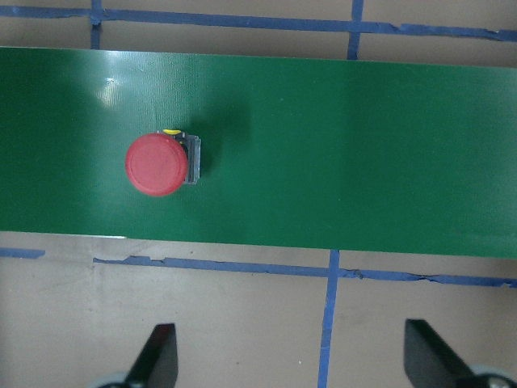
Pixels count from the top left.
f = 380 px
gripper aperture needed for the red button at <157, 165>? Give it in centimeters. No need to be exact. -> 4
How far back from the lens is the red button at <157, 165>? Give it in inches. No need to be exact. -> 9
